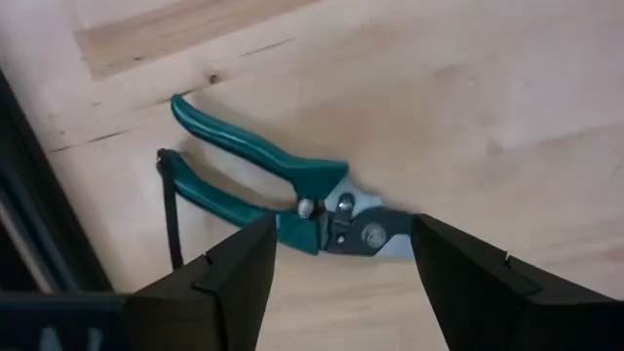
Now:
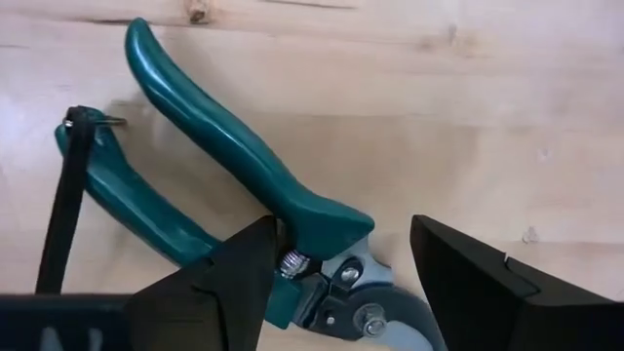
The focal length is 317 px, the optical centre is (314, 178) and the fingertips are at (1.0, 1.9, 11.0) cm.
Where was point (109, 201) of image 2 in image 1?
[192, 197]
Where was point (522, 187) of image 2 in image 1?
[467, 111]
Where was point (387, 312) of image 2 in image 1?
[384, 226]
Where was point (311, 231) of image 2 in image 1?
[304, 182]
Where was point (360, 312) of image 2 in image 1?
[361, 231]
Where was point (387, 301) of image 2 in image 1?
[382, 218]
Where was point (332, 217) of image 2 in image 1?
[315, 169]
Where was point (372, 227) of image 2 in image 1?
[345, 168]
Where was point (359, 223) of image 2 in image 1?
[335, 169]
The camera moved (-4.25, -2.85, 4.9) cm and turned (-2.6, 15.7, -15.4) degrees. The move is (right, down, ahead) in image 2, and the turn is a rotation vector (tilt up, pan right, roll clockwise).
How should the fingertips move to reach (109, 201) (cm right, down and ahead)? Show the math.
Match in image 1: (192, 197)
Lens distortion: small
With the camera's turn undone = (192, 197) rotated by (2.6, -15.7, 15.4) degrees = (79, 133)
Disparity in y = 133 − 201 = -68 px
Pixels from centre = 133 − 178 = -45 px
Depth = (focal length × move down − pixels from centre × move ahead) / disparity = (317 × (-2.85) − (-45) × 4.9) / (-68) = (-903.45 − (-220.5)) / (-68) = -682.95 / (-68) = 10.0 cm
Right of the camera = (x − centre x) × depth / focal length = (109 − 314) × 10.0 / 317 = -6.5 cm
Down from the camera = (y − centre y) × depth / focal length = (201 − 178) × 10.0 / 317 = 0.7 cm
Offset = (right, down, depth) − fingertips = (-6.5, 0.7, 10.0) − (1.0, 1.9, 11.0) = (-7.5, -1.2, -1.0) cm
Between the fingers? no
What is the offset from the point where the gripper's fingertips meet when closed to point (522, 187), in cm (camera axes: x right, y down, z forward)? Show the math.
Match in image 1: (467, 111)
Lens distortion: small
With the camera's turn undone = (467, 111) rotated by (2.6, -15.7, 15.4) degrees = (385, 131)
Disparity in x = 385 − 522 = -137 px
Pixels from centre = 385 − 314 = 71 px
Depth = (focal length × move right − pixels from centre × move ahead) / disparity = (317 × (-4.25) − 71 × 4.9) / (-137) = (-1347.25 − 347.9) / (-137) = -1695.15 / (-137) = 12.4 cm
Right of the camera = (x − centre x) × depth / focal length = (522 − 314) × 12.4 / 317 = 8.1 cm
Down from the camera = (y − centre y) × depth / focal length = (187 − 178) × 12.4 / 317 = 0.4 cm
Offset = (right, down, depth) − fingertips = (8.1, 0.4, 12.4) − (1.0, 1.9, 11.0) = (7.1, -1.5, 1.4) cm
Between the fingers? no
